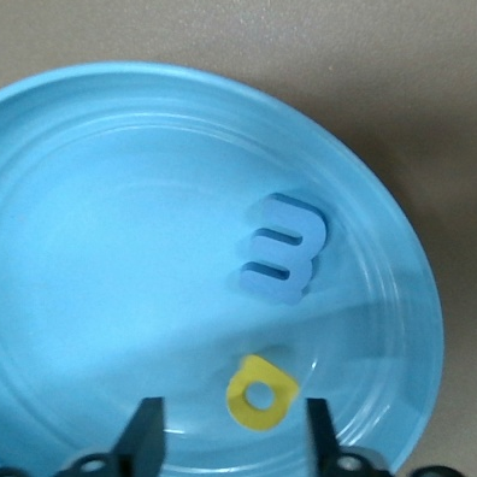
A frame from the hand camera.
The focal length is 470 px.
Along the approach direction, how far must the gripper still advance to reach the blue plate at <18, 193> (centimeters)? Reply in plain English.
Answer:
The blue plate at <18, 193> lies ahead of the gripper tips, along the gripper axis, by 0.8 centimeters.
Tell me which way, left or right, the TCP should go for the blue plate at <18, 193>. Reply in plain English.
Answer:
Horizontally, the blue plate at <18, 193> is offset from the gripper to the left.
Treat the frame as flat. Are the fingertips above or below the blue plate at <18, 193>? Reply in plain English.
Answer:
In the frame, the fingertips are below the blue plate at <18, 193>.
